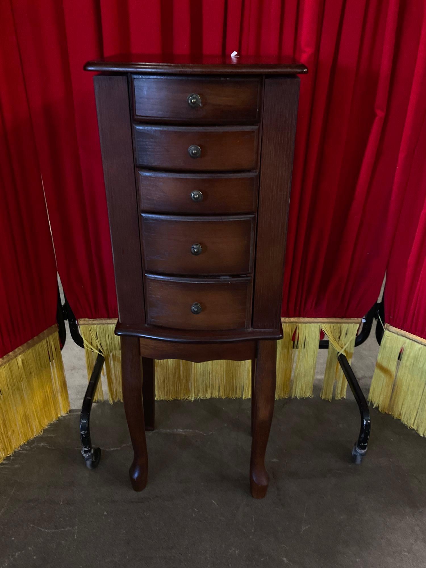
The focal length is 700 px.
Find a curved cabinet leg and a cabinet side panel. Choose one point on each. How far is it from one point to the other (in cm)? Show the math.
Curved cabinet leg: at (262, 414), depth ≈ 167.3 cm
Cabinet side panel: at (273, 197), depth ≈ 146.7 cm
Difference across the image ≈ 49.0 cm
Depth difference = 167.3 − 146.7 = 20.6 cm
Straight-line distance = √(difference across the image² + depth difference²) = √(49.0² + 20.6²) = 53.2 cm
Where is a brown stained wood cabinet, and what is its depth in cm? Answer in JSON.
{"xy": [197, 221], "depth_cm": 147.7}
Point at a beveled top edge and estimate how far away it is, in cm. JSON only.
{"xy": [196, 65], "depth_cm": 133.5}
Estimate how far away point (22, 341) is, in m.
1.864
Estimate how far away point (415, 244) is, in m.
1.837
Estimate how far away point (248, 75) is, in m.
1.362
